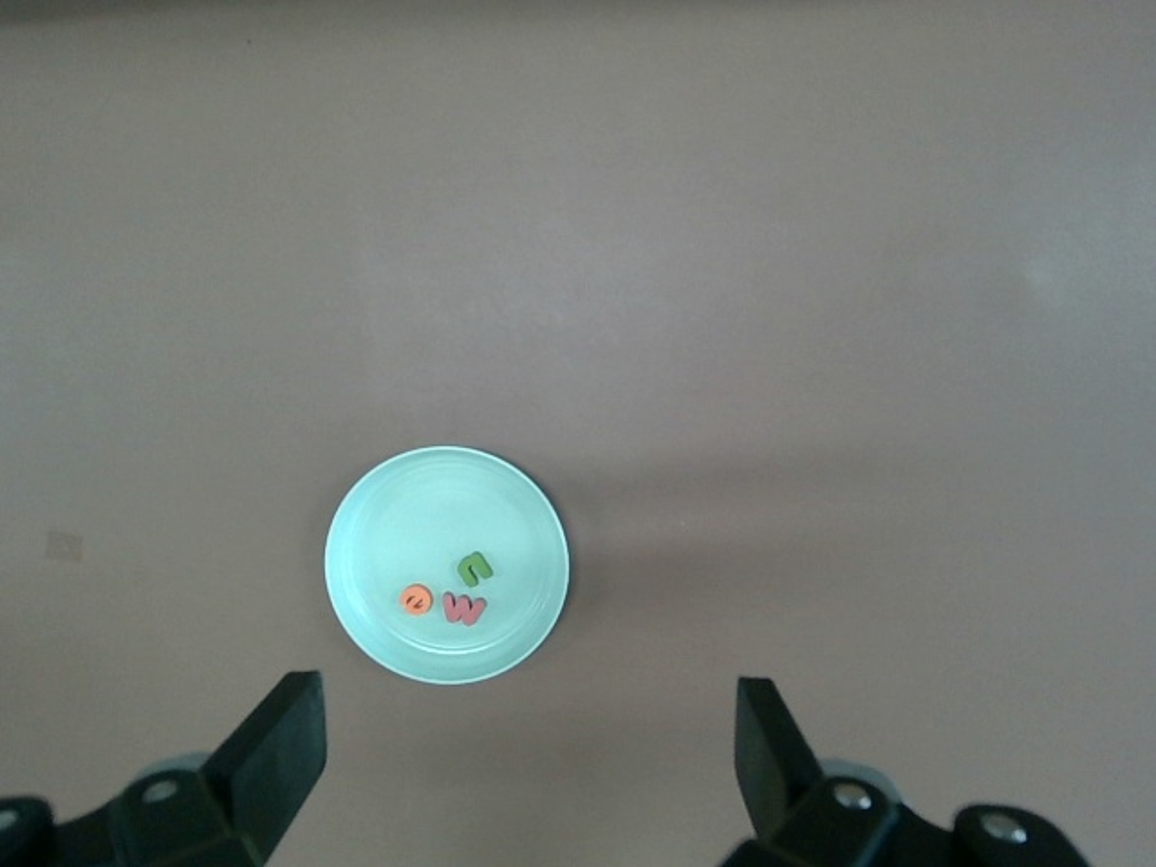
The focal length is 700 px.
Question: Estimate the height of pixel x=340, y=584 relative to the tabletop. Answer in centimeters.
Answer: approximately 1.9 centimeters

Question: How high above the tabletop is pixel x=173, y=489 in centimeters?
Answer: approximately 0.0 centimeters

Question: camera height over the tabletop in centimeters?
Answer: approximately 57.7 centimeters

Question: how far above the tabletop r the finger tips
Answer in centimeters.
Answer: approximately 41.9 centimeters

